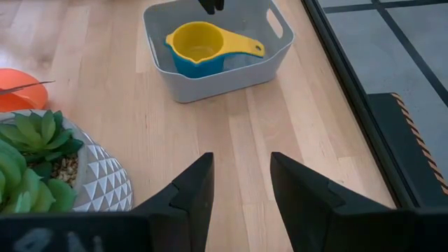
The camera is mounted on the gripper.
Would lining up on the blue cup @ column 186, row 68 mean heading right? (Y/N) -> N
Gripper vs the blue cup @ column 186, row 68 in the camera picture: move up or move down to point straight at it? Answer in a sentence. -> The gripper should go up.
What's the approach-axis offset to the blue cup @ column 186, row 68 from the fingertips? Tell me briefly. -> 239 mm forward.
